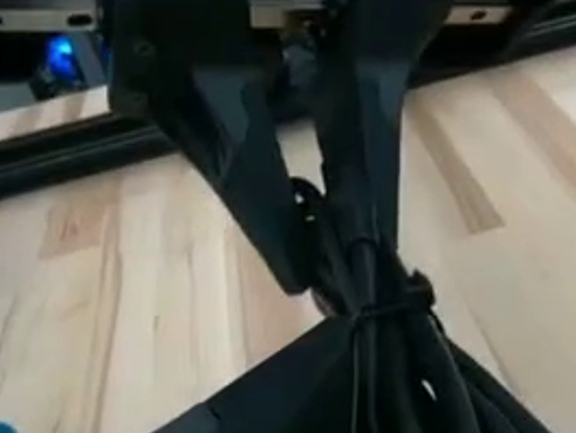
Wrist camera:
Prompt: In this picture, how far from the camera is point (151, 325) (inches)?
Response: It's about 17.2 in away.

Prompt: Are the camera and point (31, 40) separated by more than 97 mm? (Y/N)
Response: Y

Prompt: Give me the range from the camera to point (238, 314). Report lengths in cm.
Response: 42.3 cm from the camera.

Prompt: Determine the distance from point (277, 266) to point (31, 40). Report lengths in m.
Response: That's roughly 0.092 m.

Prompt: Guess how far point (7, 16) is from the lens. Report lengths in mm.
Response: 183 mm or so.

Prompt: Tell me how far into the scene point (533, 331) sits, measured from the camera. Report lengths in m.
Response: It's roughly 0.345 m from the lens.

